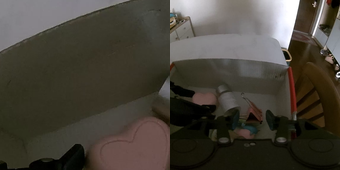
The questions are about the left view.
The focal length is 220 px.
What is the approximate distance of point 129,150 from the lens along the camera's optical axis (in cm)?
11.6

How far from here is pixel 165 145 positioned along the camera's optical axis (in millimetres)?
113

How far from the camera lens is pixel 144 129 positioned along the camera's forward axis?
0.123 metres

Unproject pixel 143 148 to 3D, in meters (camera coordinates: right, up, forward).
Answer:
(0.031, -0.035, 0.115)

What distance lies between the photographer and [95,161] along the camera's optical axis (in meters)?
0.117

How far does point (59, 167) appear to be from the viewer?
0.320 ft

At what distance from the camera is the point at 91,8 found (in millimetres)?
274

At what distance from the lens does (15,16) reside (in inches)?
12.37

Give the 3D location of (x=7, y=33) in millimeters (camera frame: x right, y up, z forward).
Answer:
(-115, 74, 301)

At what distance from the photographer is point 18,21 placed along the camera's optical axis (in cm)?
30.5

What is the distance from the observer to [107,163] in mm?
114
